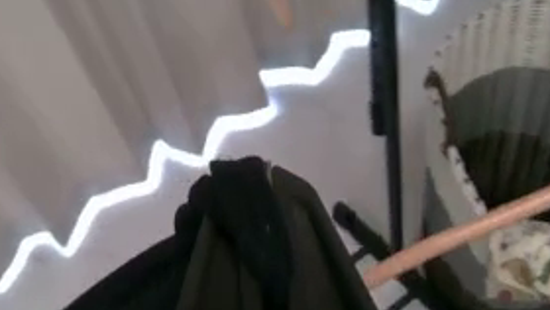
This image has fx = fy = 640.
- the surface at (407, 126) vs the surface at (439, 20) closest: The surface at (407, 126).
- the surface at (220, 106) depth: 5.2 ft.
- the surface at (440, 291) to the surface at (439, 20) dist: 2.8 ft.
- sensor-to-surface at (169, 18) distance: 4.2 ft.
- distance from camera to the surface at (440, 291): 4.1 ft.
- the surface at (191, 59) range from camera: 4.7 ft.
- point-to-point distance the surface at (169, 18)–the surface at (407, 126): 2.1 ft.
